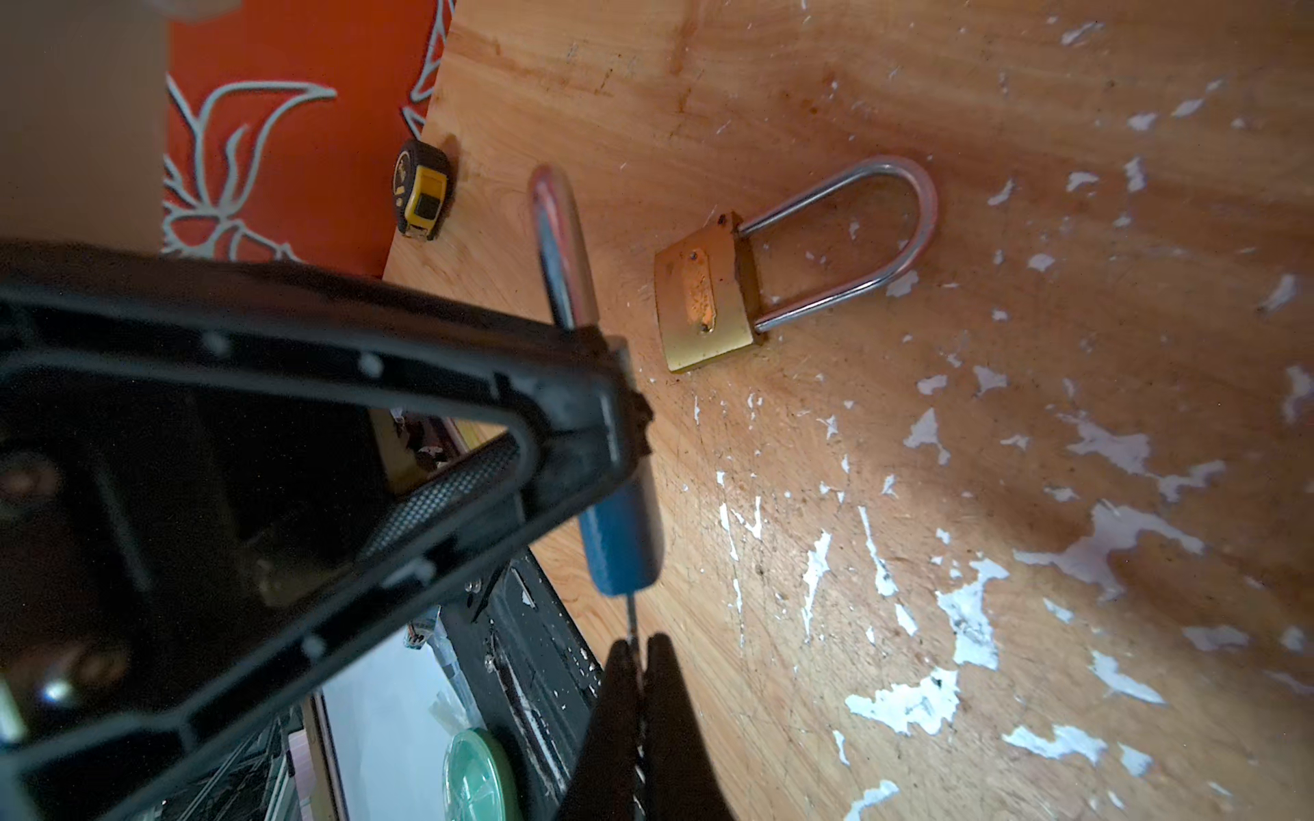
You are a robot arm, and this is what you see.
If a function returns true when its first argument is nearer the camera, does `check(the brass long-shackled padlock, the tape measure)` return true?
Yes
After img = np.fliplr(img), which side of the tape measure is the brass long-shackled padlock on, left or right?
Left
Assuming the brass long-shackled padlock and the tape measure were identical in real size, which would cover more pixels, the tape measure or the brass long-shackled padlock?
The brass long-shackled padlock
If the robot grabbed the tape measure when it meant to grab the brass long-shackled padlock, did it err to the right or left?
Left
